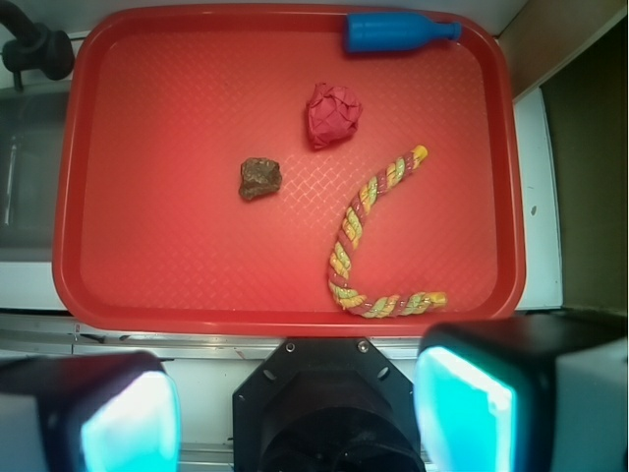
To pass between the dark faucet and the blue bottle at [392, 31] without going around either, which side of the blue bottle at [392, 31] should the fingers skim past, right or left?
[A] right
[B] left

[B]

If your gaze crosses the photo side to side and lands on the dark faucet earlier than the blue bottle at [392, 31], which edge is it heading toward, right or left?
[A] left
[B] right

[B]

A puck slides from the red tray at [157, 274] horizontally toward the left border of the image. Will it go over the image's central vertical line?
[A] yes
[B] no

[B]

